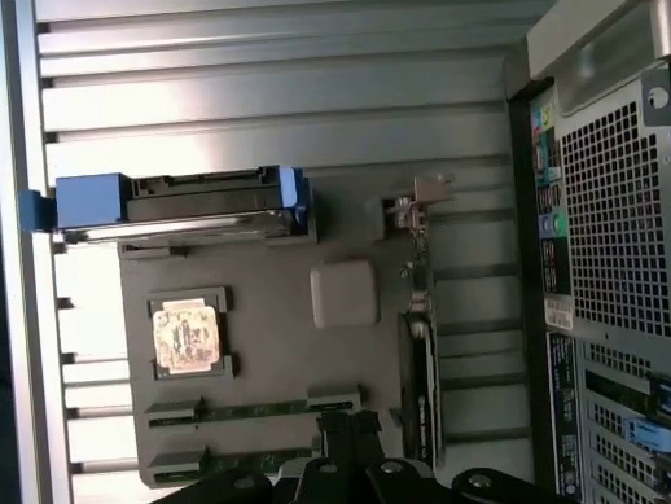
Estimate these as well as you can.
> depth from camera for the square silver processor chip
Tell me briefly.
Around 34.6 centimetres.
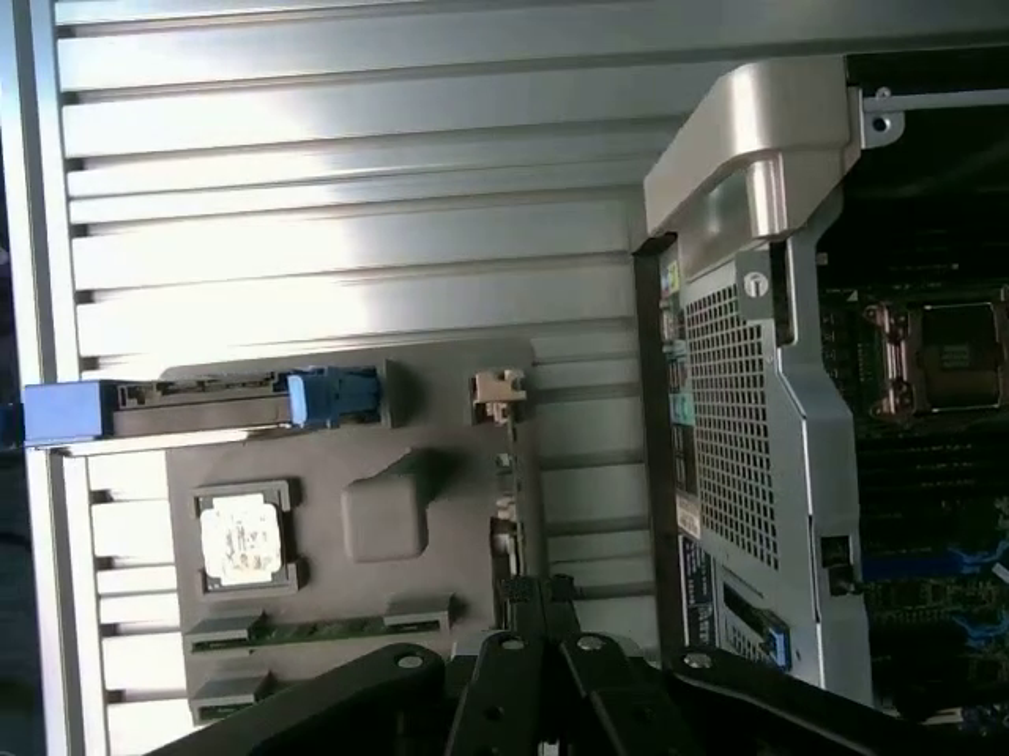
> depth from camera for the square silver processor chip
Tell me briefly.
Around 34.8 centimetres.
